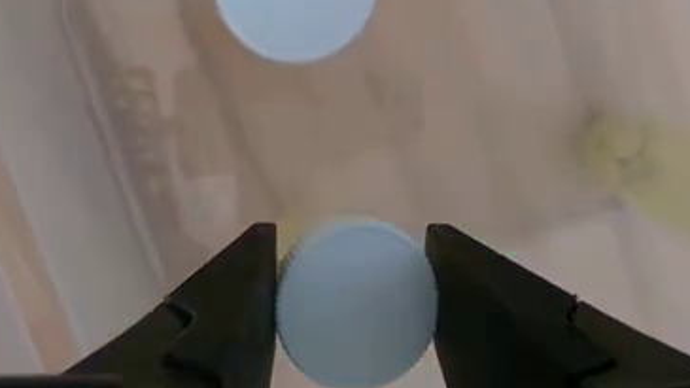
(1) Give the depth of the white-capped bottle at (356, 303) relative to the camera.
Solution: 93 mm
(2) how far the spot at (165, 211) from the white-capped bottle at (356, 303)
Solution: 92 mm
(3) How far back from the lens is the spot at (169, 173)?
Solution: 166 mm
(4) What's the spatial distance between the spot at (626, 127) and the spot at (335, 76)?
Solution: 85 mm
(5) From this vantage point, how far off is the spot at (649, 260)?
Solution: 202 mm
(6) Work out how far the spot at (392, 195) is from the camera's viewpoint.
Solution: 180 mm
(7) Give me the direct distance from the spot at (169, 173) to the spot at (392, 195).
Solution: 63 mm
